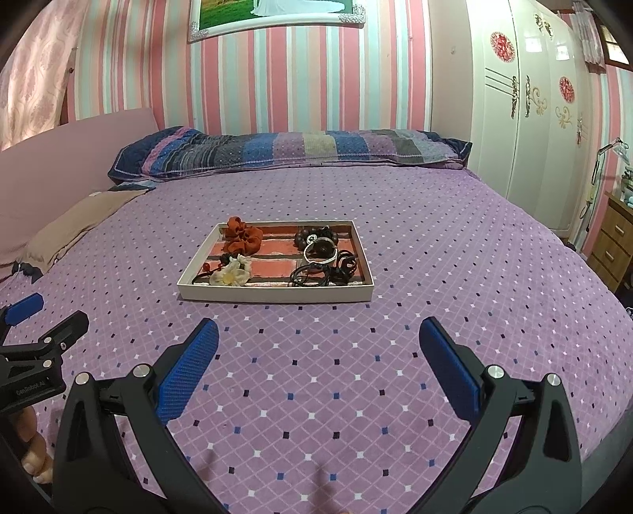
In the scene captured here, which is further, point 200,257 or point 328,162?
point 328,162

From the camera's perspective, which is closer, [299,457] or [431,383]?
[299,457]

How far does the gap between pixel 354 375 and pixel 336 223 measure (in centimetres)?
37.5

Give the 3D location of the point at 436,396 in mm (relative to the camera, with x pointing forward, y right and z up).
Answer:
(227, 143, -172)

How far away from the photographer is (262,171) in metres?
1.144

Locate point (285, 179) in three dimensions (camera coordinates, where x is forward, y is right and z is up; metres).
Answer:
(1.003, -0.128, 0.306)

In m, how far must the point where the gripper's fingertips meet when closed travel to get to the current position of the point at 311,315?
0.240

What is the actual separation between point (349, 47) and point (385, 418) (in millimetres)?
2018

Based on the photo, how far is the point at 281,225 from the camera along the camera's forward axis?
1.879ft

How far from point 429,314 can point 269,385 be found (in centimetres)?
26.0

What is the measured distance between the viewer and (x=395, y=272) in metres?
0.452

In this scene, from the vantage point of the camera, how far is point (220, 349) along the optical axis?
302mm

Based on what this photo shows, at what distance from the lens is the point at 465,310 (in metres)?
0.342

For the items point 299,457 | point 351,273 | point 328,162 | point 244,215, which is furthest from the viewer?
point 328,162

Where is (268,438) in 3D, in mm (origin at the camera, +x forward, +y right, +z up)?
(200, -51, -198)

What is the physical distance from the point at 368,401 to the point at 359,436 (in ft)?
0.149

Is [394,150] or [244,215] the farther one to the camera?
[394,150]

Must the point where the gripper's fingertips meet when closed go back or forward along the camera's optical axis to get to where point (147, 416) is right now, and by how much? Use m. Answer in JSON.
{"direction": "back", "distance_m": 0.085}

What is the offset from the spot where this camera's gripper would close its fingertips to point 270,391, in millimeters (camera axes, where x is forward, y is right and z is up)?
(123, -55, -128)

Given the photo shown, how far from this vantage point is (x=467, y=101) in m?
1.053

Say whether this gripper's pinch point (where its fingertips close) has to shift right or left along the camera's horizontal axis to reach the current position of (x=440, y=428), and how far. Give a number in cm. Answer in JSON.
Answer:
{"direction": "right", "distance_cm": 13.8}

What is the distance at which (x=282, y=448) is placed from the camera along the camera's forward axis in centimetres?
19.2

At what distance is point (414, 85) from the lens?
1.453 metres

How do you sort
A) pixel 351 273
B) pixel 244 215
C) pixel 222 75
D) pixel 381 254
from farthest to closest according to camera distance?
pixel 222 75 → pixel 244 215 → pixel 381 254 → pixel 351 273

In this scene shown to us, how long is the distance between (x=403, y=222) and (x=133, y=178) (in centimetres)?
150.8

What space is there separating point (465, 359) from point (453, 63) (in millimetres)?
1840

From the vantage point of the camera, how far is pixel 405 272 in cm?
45.1
